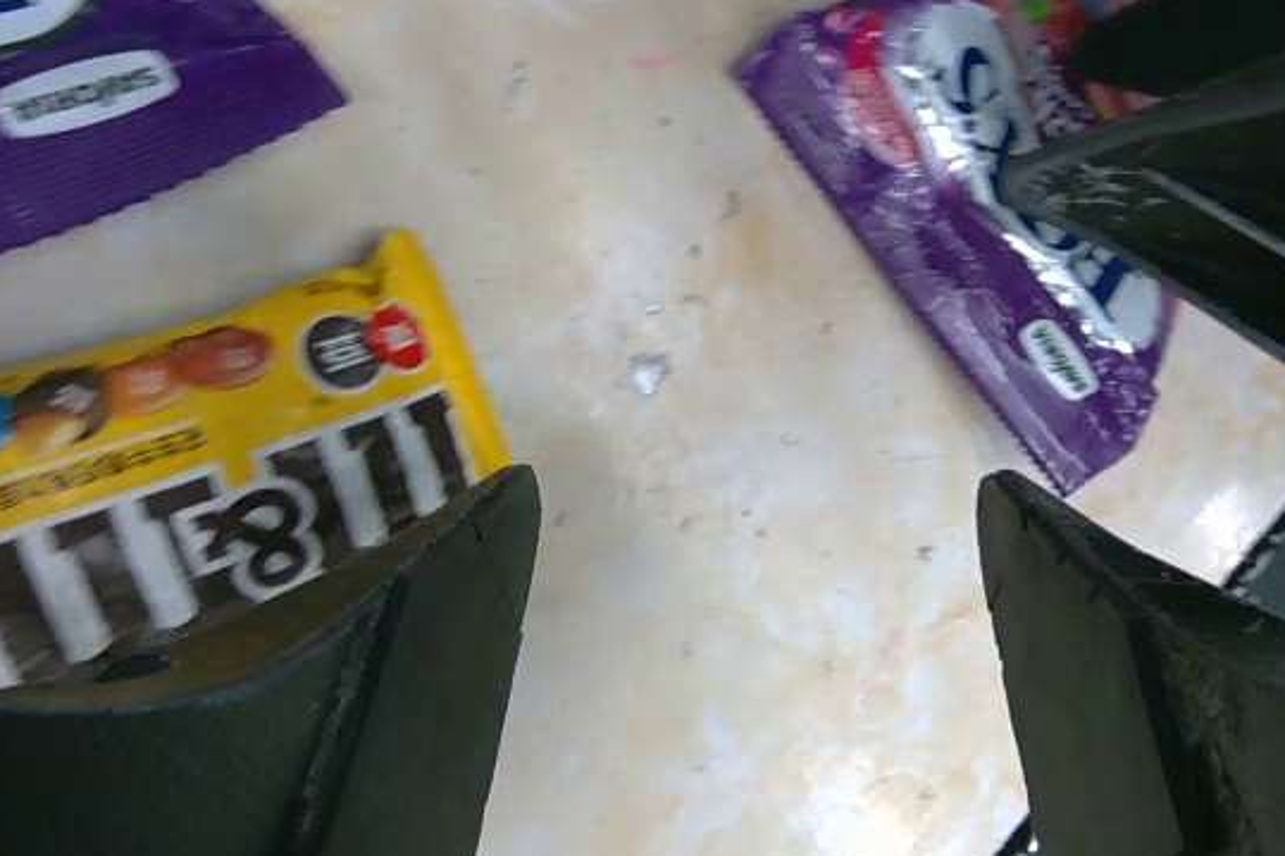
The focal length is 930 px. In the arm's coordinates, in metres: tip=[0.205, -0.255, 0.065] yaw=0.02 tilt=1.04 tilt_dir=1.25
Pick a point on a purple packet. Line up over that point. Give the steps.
Purple packet: at (134, 70)
Going straight down, the gripper lands at: (633, 485)
Error right in the image ≈ -0.091 m
Error up in the image ≈ 0.067 m
Image right, in the arm's axes = (cos(yaw), sin(yaw)) = (cos(0.02), sin(0.02)) = (1.000, 0.020)
Image up, in the arm's axes = (-sin(yaw), cos(yaw)) = (-0.020, 1.000)
Move = error right × image right + error up × image up = -0.091 × (1.000, 0.020) + 0.067 × (-0.020, 1.000) = (-0.092, 0.065) m
Target = tip + move = (0.205, -0.255) + (-0.092, 0.065) = (0.113, -0.190) m
Distance to move = √((-0.092)² + 0.065²) = 0.113 m
Lined up already (within 0.02 m)? 0.113 ≥ 0.02, so no
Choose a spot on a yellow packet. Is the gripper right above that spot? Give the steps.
Yellow packet: at (177, 475)
Going straight down, the gripper lands at: (633, 485)
Error right in the image ≈ -0.082 m
Error up in the image ≈ 0.004 m
Image right, in the arm's axes = (cos(yaw), sin(yaw)) = (cos(0.02), sin(0.02)) = (1.000, 0.020)
Image up, in the arm's axes = (-sin(yaw), cos(yaw)) = (-0.020, 1.000)
Move = error right × image right + error up × image up = -0.082 × (1.000, 0.020) + 0.004 × (-0.020, 1.000) = (-0.082, 0.002) m
Target = tip + move = (0.205, -0.255) + (-0.082, 0.002) = (0.123, -0.253) m
Distance to move = √((-0.082)² + 0.002²) = 0.082 m
Lined up (within 0.02 m)? 0.082 ≥ 0.02, so no
